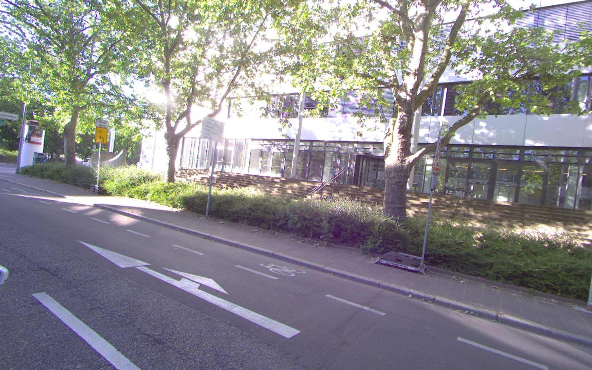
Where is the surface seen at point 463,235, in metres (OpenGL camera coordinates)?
(4.29, -1.24, -7.87)

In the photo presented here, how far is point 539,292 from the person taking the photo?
623cm

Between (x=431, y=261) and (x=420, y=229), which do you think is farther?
(x=420, y=229)

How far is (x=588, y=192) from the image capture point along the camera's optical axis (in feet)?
56.0

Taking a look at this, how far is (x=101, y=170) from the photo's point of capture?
650 inches

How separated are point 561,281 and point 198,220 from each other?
33.4 feet

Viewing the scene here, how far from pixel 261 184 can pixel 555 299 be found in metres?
16.2

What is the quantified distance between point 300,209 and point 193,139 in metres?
27.7

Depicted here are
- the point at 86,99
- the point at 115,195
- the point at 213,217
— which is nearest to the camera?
the point at 213,217

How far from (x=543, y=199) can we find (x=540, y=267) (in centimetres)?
1306

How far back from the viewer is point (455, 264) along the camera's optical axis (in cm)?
717

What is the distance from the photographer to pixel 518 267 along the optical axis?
6.61 m

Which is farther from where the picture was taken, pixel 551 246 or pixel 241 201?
pixel 241 201

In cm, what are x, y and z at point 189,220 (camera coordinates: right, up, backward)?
(-371, -119, -1087)

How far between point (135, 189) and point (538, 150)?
24.1 m

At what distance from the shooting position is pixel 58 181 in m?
18.5

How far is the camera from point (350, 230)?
848cm

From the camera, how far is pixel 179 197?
41.4ft

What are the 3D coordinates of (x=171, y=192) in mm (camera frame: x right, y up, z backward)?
(-5294, -325, -13259)

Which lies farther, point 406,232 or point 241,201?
point 241,201

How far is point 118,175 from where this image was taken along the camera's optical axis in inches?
588

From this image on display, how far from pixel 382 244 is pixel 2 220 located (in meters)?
9.08

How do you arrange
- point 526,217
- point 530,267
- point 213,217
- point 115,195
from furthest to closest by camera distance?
1. point 115,195
2. point 526,217
3. point 213,217
4. point 530,267
